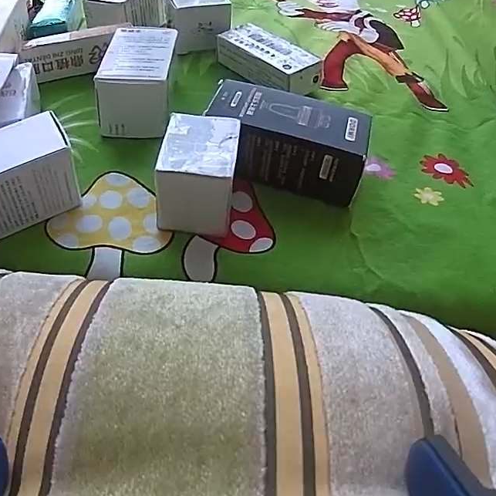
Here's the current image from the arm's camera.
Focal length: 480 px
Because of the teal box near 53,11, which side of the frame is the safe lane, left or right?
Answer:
Right
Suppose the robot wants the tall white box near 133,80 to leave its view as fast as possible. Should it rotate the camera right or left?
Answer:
Right
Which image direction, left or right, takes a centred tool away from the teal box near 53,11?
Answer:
Right
